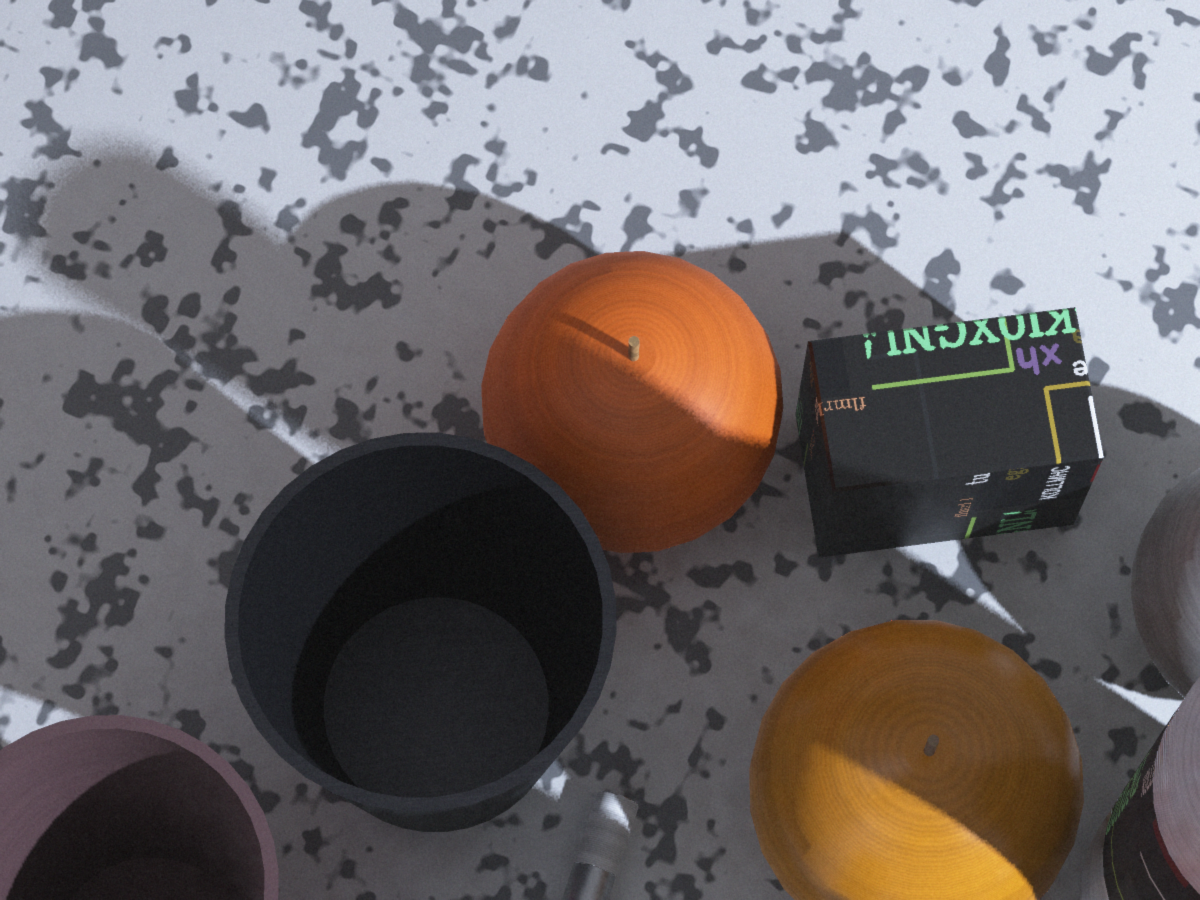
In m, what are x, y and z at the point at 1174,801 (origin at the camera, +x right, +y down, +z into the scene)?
(0.115, 0.070, 0.708)

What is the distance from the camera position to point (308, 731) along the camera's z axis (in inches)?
32.41

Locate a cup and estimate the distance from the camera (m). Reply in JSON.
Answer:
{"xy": [421, 627], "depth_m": 0.856}

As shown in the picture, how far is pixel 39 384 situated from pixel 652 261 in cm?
16.2

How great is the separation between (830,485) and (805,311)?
82 millimetres

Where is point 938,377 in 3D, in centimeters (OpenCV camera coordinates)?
(7.9, -1.7, 82.2)

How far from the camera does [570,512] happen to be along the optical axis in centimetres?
78.2

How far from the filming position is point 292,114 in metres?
0.90

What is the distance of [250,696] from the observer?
76.9 cm

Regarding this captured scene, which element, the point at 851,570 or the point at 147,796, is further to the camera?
the point at 851,570

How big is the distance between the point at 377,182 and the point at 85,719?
7.54 inches

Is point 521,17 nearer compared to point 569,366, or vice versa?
point 569,366

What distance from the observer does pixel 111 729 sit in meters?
0.76

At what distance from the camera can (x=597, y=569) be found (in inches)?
30.61

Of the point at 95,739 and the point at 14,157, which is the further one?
the point at 14,157

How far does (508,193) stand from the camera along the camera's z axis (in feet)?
2.94

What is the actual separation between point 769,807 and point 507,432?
0.352 ft

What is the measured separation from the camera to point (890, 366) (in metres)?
0.82
